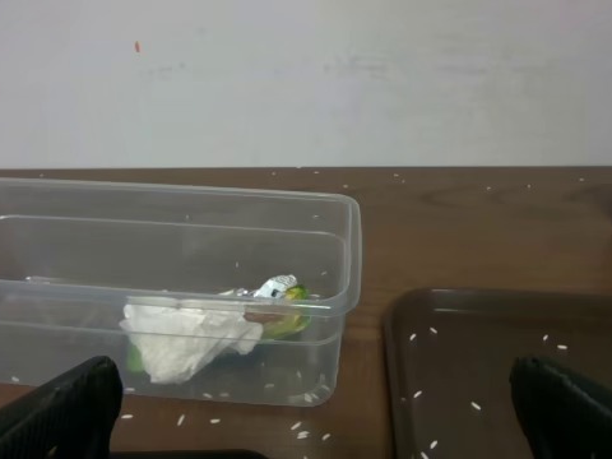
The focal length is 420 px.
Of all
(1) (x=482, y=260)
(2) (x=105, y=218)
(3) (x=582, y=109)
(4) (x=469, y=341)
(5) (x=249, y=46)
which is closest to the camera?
(4) (x=469, y=341)

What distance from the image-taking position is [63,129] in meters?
0.586

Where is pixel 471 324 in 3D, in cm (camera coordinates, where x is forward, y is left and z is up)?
(33.5, -13.6, -7.8)

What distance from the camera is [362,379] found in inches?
11.50

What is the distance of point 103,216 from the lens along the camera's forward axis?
0.352m

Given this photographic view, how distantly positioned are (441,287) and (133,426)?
0.272 metres

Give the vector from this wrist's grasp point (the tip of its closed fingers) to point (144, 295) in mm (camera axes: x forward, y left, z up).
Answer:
(129, 88, -1)

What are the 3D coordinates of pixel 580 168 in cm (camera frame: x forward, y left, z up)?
(61.5, -41.9, 9.2)

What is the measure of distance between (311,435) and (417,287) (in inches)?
6.93

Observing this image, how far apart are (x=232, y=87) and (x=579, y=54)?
0.469 m

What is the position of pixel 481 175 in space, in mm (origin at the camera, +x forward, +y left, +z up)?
(595, -256, 79)

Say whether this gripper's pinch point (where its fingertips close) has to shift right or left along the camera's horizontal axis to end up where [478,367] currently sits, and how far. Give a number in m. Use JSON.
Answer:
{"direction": "right", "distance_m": 0.124}

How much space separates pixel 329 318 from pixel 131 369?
0.139 metres

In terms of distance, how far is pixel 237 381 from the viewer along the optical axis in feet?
0.862

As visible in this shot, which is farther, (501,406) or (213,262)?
(213,262)

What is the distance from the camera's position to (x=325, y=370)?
25.4 cm

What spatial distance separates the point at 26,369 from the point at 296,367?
0.601ft

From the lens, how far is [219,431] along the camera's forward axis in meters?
0.260

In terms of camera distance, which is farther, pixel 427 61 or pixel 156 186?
pixel 427 61

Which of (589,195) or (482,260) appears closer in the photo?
(482,260)

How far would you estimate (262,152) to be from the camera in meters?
0.607

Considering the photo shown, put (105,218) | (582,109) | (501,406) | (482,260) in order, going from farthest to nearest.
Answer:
(582,109) → (482,260) → (105,218) → (501,406)

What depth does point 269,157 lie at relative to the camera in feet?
2.002

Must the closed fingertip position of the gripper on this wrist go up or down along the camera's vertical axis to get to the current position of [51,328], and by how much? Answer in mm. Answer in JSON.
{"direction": "down", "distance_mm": 25}

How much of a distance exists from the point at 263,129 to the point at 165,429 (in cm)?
42.3

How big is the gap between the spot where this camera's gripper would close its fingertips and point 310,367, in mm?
163

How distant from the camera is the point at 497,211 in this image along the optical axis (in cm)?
50.7
